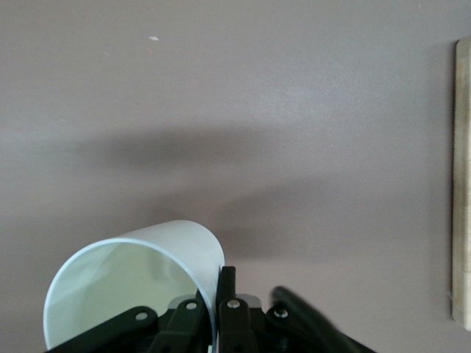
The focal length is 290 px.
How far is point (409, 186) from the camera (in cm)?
23.3
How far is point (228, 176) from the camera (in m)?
0.24
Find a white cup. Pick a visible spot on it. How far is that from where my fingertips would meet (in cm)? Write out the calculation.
Where the fingertips would meet: pixel (218, 281), depth ≈ 16.4 cm
White cup: pixel (149, 266), depth ≈ 19.8 cm
Ahead = object depth - fingertip depth = 19.8 - 16.4 = 3.4 cm
Right of the fingertips ≈ -5.0 cm
Down from the fingertips ≈ 0.2 cm
Distance = sqrt(ahead^2 + right^2 + down^2) = sqrt(3.4^2 + (-5.0)^2 + 0.2^2) = 6.0 cm
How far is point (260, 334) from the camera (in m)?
0.11
